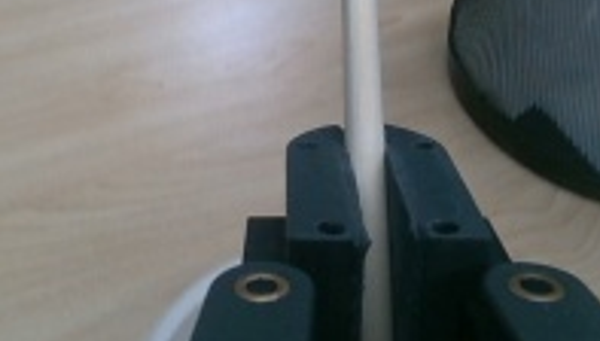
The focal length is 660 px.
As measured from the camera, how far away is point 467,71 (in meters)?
0.38

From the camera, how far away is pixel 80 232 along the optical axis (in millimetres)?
279

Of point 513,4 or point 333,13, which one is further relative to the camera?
point 333,13

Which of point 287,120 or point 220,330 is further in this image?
point 287,120

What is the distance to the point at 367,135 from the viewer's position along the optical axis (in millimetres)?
102

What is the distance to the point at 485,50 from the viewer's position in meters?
0.36

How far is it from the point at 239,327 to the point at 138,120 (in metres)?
0.28

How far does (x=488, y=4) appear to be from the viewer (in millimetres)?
356

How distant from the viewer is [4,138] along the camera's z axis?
0.30 metres

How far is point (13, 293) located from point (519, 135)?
258 mm

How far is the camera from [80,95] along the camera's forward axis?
0.33 metres

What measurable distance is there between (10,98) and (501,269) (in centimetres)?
29.8

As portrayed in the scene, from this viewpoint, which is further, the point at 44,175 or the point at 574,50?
the point at 574,50

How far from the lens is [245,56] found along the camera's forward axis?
1.231 ft

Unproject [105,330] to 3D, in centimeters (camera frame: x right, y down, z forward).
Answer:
(-7.5, 6.1, 25.4)

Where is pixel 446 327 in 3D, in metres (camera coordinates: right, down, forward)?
(0.018, 0.019, 0.081)

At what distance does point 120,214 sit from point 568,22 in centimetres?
22.9
